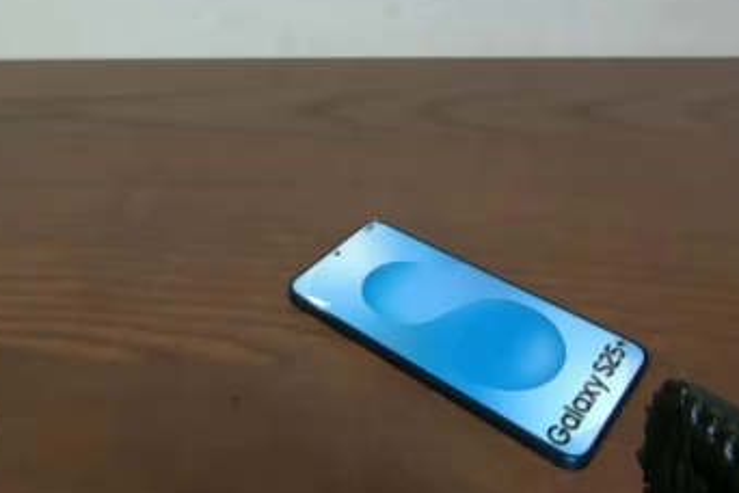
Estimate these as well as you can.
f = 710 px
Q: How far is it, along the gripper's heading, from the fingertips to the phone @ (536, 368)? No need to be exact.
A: The remaining forward travel before the fingers are even with the phone @ (536, 368) is 16 cm.
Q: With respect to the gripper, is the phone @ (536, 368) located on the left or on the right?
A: Relative to the gripper, the phone @ (536, 368) is on the right.
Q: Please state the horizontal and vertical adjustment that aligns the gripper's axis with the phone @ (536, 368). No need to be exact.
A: To line the gripper up with the phone @ (536, 368) in its own frame, it should move 9 cm to the right and 14 cm down.
